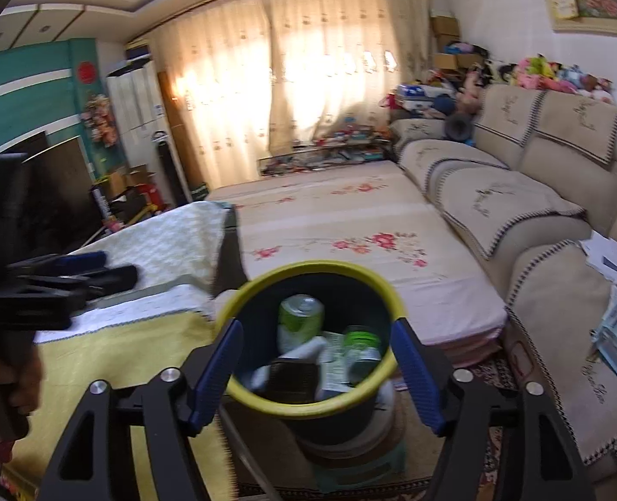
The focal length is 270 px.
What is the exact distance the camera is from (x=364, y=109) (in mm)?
2453

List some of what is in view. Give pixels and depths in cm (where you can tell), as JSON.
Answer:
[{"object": "brown plastic tray", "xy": [292, 377], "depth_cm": 31.9}, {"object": "green can", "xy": [300, 319], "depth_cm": 35.6}, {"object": "sofa", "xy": [535, 214], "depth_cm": 67.6}, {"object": "mattress", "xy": [353, 232], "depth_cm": 137.2}, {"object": "bin", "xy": [369, 398]}]

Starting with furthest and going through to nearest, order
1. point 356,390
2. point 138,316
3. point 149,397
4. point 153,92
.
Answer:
point 153,92, point 138,316, point 356,390, point 149,397

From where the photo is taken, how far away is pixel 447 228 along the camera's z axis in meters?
1.228

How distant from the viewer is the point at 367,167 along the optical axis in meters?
2.249

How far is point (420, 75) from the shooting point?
2151mm

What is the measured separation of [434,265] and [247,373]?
0.922 meters

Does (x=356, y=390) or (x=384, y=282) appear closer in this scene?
(x=356, y=390)

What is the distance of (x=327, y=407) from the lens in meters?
0.203

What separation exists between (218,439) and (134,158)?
9.124 ft

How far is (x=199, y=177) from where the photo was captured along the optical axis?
277.5cm

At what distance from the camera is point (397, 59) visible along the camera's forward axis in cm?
209.5

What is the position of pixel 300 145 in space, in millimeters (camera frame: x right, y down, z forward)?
(-86, -1103, 2654)

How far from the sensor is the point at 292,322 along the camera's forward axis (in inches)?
14.29

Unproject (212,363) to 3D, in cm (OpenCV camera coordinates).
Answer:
(-3.3, 3.9, 8.1)

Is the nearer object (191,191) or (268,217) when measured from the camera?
(268,217)

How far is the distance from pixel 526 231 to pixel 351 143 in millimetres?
1977

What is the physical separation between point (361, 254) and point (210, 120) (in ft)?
7.684
